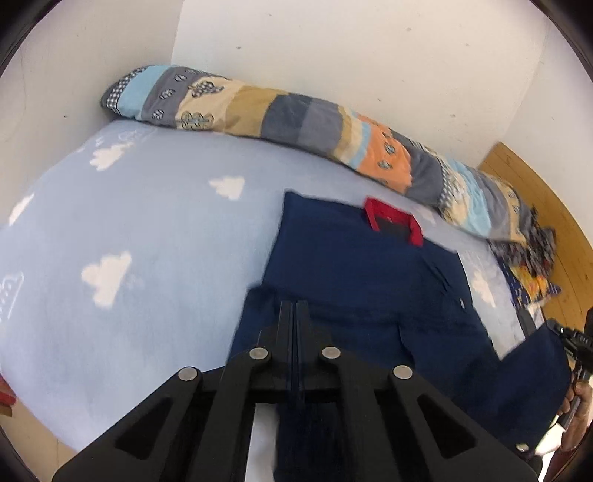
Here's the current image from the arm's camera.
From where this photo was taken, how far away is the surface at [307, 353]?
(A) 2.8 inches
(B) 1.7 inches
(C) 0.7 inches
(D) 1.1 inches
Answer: (A)
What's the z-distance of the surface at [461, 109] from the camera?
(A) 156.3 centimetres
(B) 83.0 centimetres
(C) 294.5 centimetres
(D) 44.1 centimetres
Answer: (B)
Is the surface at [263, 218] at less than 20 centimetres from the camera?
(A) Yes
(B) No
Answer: (B)
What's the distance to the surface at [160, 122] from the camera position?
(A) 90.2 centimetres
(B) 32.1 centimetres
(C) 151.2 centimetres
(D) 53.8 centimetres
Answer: (D)
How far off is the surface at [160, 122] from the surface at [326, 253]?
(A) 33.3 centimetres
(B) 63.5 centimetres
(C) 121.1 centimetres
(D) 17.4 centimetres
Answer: (B)
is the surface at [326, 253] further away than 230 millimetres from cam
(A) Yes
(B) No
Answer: (A)
